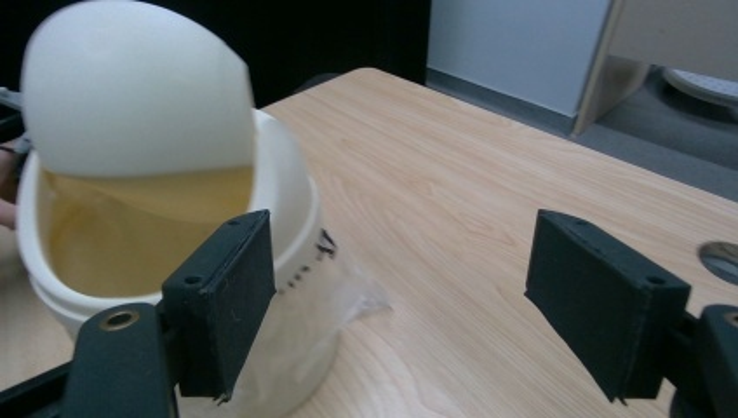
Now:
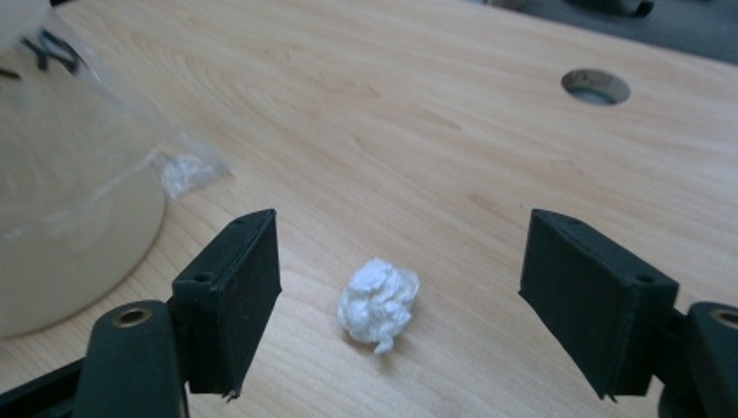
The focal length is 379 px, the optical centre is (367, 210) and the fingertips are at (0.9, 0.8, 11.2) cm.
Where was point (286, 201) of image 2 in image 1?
[439, 342]
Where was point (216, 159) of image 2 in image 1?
[377, 290]
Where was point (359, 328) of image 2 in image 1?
out of view
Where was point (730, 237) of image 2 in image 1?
out of view
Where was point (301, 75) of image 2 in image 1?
[443, 212]
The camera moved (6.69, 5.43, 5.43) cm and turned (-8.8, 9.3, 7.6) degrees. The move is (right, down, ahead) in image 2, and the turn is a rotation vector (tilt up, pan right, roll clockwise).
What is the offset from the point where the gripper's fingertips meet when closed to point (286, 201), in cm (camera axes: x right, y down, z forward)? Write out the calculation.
Same point in image 1: (439, 342)
Lens distortion: small
With the camera's turn undone = (439, 342) rotated by (8.8, -9.3, -7.6) degrees = (387, 272)
Disparity in x = 387 - 286 = 101 px
Pixels from centre = 387 - 367 = 20 px
Depth = (focal length · move right - pixels from centre · move ahead) / disparity = (379 · 6.69 - 20 · 5.43) / 101 = (2535.51 - 108.6) / 101 = 2426.91 / 101 = 24.0 cm
Right of the camera = (x - centre x) · depth / focal length = (286 - 367) · 24.0 / 379 = -5.1 cm
Down from the camera = (y - centre y) · depth / focal length = (201 - 210) · 24.0 / 379 = -0.6 cm
Offset = (right, down, depth) - fingertips = (-5.1, -0.6, 24.0) - (0.9, 0.8, 11.2) = (-6.0, -1.4, 12.8) cm
Between the fingers? no
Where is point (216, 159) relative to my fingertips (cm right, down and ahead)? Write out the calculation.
Same point in image 1: (377, 290)
Lens distortion: small
With the camera's turn undone = (377, 290) rotated by (8.8, -9.3, -7.6) degrees = (322, 233)
Disparity in x = 322 - 216 = 106 px
Pixels from centre = 322 - 367 = -45 px
Depth = (focal length · move right - pixels from centre · move ahead) / disparity = (379 · 6.69 - (-45) · 5.43) / 106 = (2535.51 - (-244.35)) / 106 = 2779.86 / 106 = 26.2 cm
Right of the camera = (x - centre x) · depth / focal length = (216 - 367) · 26.2 / 379 = -10.4 cm
Down from the camera = (y - centre y) · depth / focal length = (159 - 210) · 26.2 / 379 = -3.5 cm
Offset = (right, down, depth) - fingertips = (-10.4, -3.5, 26.2) - (0.9, 0.8, 11.2) = (-11.3, -4.3, 15.0) cm
Between the fingers? no
